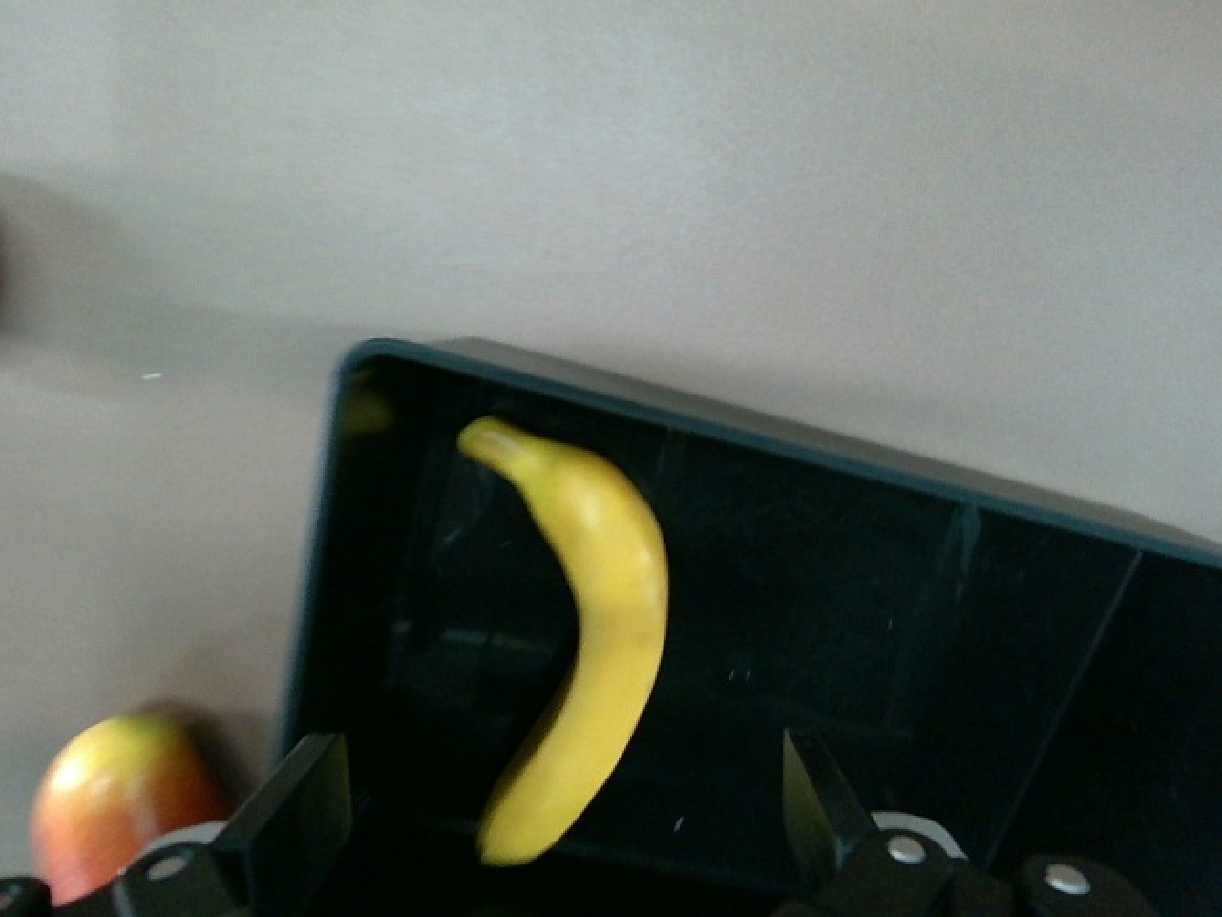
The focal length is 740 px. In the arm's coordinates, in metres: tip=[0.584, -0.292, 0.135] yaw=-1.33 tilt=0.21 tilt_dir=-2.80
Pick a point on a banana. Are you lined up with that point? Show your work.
Banana: at (596, 520)
Spot straight below the gripper: (581, 554)
Offset right in the picture ≈ 0.005 m
Offset up in the picture ≈ 0.013 m
Picture right, in the arm's axes = (cos(yaw), sin(yaw)) = (cos(-1.33), sin(-1.33)) = (0.238, -0.971)
Picture up, in the arm's axes = (-sin(yaw), cos(yaw)) = (0.971, 0.238)
Move = offset right × picture right + offset up × picture up = 0.005 × (0.238, -0.971) + 0.013 × (0.971, 0.238) = (0.014, -0.002) m
Target = tip + move = (0.584, -0.292) + (0.014, -0.002) = (0.598, -0.294) m
Length of the move = √(0.014² + (-0.002)²) = 0.014 m
Lined up (within 0.02 m)? 0.014 < 0.02, so yes
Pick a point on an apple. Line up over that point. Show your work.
Apple: at (128, 782)
Spot straight below the gripper: (581, 554)
Offset right in the picture ≈ -0.181 m
Offset up in the picture ≈ -0.090 m
Picture right, in the arm's axes = (cos(yaw), sin(yaw)) = (cos(-1.33), sin(-1.33)) = (0.238, -0.971)
Picture up, in the arm's axes = (-sin(yaw), cos(yaw)) = (0.971, 0.238)
Move = offset right × picture right + offset up × picture up = -0.181 × (0.238, -0.971) + (-0.090) × (0.971, 0.238) = (-0.130, 0.154) m
Target = tip + move = (0.584, -0.292) + (-0.130, 0.154) = (0.454, -0.138) m
Length of the move = √((-0.130)² + 0.154²) = 0.202 m
Lined up before moving (within 0.02 m)? 0.202 ≥ 0.02, so no
